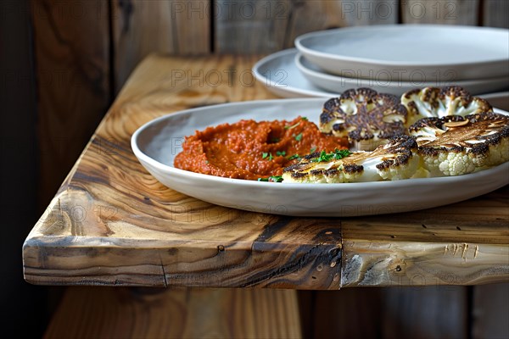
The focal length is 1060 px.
Operator: How long is the chopped parsley garnish at (x=332, y=155) from one end to the other (inches)?
Robot: About 1.2 inches
Operator: Length of the straight line joining the grilled cauliflower steak at (x=360, y=164) and the chopped parsley garnish at (x=332, y=155) (inches)?
Robot: About 1.6 inches
Operator: The romesco sauce dollop, length end to end (inches)?
Robot: About 5.3 inches
